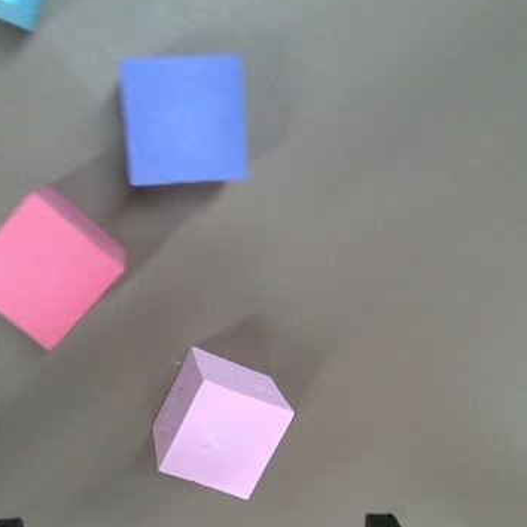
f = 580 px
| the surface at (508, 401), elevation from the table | 0.000 m |
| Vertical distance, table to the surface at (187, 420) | 0.058 m |
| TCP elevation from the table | 0.217 m |
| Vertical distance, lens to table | 0.357 m |
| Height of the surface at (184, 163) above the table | 0.059 m |
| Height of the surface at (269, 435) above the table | 0.058 m |
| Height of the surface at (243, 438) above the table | 0.058 m |
